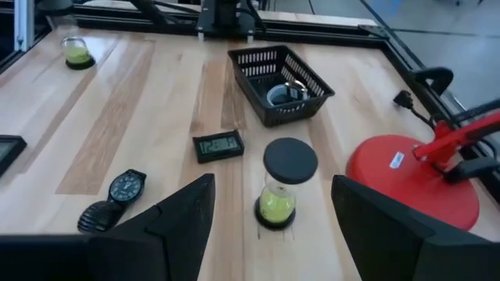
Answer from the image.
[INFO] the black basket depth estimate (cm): 46.3
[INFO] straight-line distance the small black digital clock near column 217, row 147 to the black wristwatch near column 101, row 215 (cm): 14.8
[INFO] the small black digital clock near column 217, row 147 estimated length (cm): 6.0
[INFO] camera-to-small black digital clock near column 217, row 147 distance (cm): 33.2
